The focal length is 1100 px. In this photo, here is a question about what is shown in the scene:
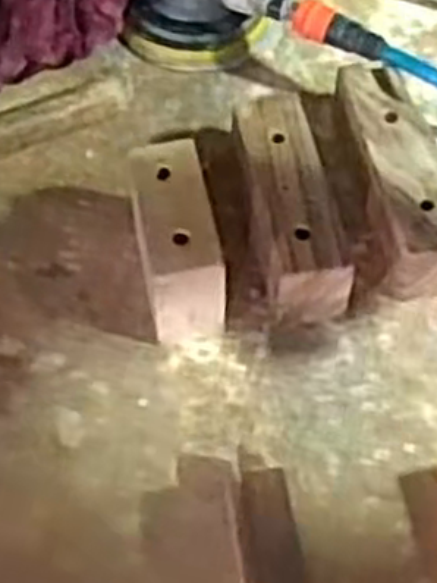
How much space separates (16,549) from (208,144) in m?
0.28

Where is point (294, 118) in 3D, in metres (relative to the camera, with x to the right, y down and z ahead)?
(0.047, -0.107, 0.675)

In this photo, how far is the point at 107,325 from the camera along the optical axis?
667 millimetres

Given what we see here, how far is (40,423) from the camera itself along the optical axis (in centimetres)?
63.1

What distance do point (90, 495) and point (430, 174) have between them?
0.27 m

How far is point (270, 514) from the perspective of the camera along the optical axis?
1.818 ft

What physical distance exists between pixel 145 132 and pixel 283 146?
0.394 feet

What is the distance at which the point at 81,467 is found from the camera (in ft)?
2.02

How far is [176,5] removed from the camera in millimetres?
750

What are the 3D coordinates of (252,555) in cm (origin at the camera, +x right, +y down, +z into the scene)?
(1.7, 12.3, 54.2)

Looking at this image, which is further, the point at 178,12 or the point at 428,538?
the point at 178,12

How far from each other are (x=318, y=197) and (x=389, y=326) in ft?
0.29

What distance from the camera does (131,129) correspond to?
0.74 meters

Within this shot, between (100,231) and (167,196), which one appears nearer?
(167,196)

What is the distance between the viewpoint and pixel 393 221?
2.116ft

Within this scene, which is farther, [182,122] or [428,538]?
[182,122]

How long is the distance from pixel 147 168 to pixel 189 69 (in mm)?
159

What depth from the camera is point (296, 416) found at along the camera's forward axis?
24.94 inches

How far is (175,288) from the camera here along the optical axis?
596 millimetres

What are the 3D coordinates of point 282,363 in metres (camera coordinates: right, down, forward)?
(0.037, 0.041, 0.651)

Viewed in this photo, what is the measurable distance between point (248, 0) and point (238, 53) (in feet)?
0.16
